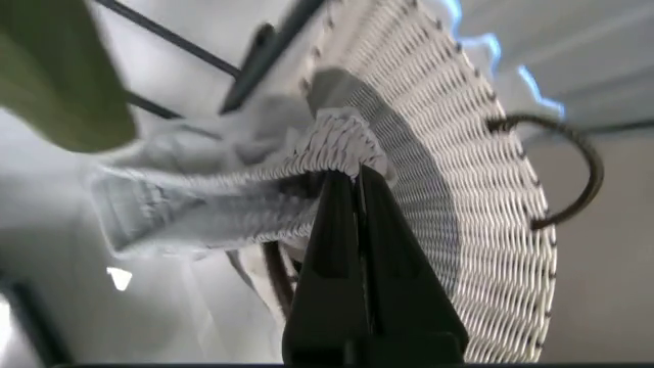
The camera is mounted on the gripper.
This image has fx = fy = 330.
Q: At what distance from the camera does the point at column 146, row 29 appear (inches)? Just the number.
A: 24.8
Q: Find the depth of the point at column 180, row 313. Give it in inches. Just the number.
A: 24.9
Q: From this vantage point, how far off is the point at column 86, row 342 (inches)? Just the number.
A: 22.3
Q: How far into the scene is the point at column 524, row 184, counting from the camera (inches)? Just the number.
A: 15.4
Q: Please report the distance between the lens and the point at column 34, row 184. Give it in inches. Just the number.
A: 21.5
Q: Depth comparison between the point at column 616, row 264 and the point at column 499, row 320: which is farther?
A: point at column 616, row 264
